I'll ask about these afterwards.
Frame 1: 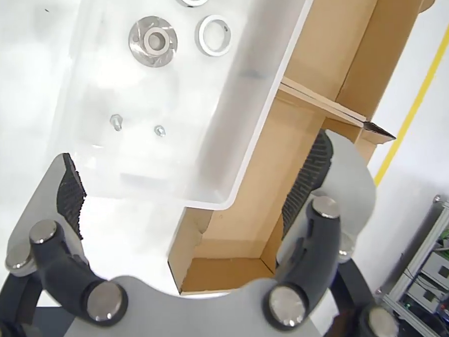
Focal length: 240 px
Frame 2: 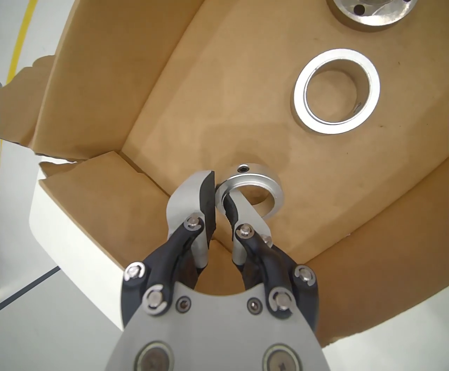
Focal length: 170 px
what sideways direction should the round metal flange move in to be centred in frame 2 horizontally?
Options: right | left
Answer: left
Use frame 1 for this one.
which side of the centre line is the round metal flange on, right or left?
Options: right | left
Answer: left
